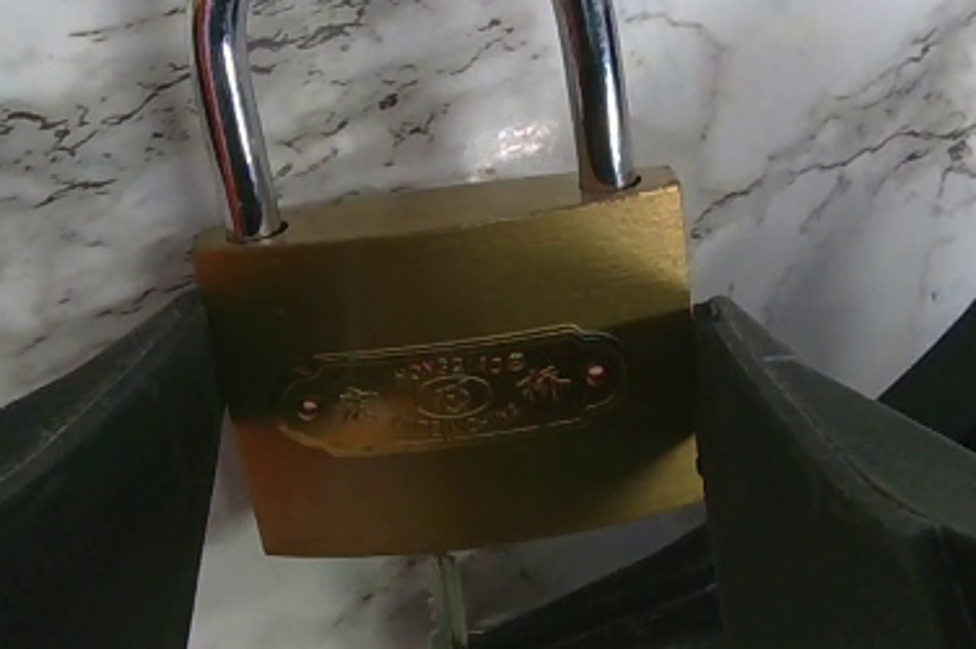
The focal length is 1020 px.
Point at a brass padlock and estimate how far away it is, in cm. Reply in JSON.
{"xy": [458, 362], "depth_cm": 13.7}
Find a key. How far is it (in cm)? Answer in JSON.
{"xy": [447, 647], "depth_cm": 16.4}
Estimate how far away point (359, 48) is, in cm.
15.6
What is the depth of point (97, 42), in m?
0.139
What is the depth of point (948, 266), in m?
0.227
